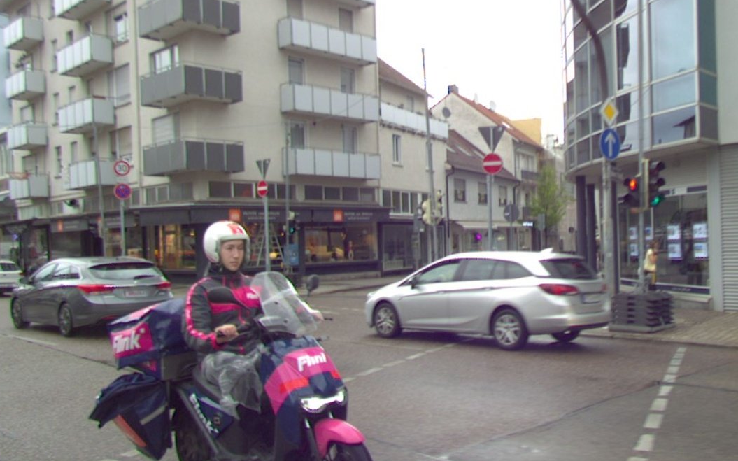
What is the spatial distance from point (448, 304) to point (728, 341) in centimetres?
471

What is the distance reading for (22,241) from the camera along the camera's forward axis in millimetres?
45211

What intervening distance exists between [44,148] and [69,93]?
3948 millimetres

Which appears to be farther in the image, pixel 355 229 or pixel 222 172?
pixel 355 229

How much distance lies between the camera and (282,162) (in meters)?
31.9

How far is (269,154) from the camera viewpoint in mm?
31592

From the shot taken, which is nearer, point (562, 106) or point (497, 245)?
point (562, 106)

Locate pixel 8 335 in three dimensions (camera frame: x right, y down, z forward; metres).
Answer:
(-7.26, 2.10, 15.31)

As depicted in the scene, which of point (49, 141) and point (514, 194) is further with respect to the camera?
point (514, 194)

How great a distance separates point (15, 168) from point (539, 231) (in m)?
33.8

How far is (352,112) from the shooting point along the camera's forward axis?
33.5 metres

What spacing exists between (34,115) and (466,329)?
39.1 meters

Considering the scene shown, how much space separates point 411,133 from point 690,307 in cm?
2576

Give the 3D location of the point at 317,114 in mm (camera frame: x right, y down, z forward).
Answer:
(-2205, -5074, 32085)

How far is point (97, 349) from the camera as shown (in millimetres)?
12349

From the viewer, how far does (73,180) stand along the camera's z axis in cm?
3586

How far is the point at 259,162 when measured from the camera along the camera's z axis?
1230 inches

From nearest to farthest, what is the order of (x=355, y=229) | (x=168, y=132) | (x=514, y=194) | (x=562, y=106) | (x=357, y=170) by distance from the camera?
(x=562, y=106), (x=168, y=132), (x=357, y=170), (x=355, y=229), (x=514, y=194)

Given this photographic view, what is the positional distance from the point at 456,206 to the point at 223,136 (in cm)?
1815

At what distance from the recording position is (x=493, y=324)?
10512 mm

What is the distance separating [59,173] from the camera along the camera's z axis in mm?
40436

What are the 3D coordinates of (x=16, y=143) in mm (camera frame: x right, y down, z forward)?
(-19273, -4628, 41711)

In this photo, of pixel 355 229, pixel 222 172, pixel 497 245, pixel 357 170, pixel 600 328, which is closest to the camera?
pixel 600 328
